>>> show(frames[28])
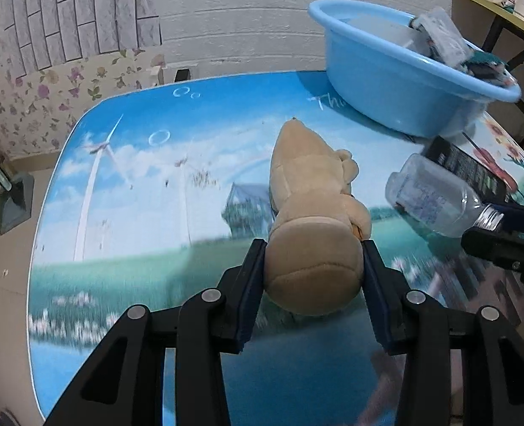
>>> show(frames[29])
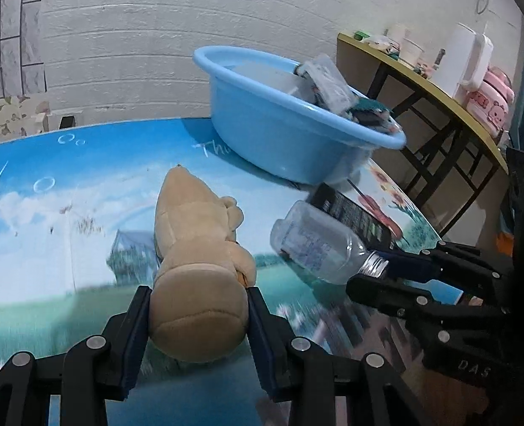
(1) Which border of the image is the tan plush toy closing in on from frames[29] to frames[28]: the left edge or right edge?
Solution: right edge
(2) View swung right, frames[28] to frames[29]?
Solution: yes
